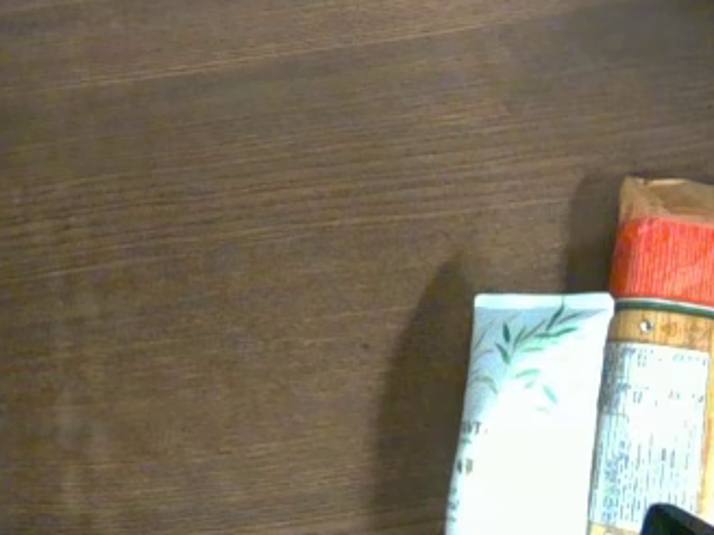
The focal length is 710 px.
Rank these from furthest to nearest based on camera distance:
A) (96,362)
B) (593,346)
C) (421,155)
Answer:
(421,155) → (96,362) → (593,346)

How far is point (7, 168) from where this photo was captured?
1.283 ft

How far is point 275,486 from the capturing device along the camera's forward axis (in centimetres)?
34.2

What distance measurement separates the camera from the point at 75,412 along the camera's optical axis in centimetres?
35.3

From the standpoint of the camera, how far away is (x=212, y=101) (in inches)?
15.68

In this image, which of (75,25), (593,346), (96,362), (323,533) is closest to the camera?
(593,346)

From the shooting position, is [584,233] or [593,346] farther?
[584,233]

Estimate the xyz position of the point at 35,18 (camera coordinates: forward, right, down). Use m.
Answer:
(0.416, -0.194, -0.151)

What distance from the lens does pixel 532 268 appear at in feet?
1.209

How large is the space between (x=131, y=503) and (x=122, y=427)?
3.8 centimetres

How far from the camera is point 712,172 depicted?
1.246 feet

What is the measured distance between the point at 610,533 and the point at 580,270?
128 millimetres

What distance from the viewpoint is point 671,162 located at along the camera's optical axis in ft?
1.253

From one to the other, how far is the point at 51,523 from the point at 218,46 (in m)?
0.276

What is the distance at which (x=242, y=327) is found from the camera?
14.31 inches

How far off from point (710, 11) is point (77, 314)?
1.241ft

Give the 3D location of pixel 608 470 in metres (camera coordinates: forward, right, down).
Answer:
(0.310, 0.107, 0.088)

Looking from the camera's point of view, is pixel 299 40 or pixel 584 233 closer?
pixel 584 233

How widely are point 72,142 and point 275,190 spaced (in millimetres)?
122

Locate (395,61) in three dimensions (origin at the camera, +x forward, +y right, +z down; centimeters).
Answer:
(40.1, 2.0, -11.4)

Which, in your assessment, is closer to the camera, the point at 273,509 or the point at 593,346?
the point at 593,346

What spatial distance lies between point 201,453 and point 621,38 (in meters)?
0.314

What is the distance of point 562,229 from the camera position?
1.226ft
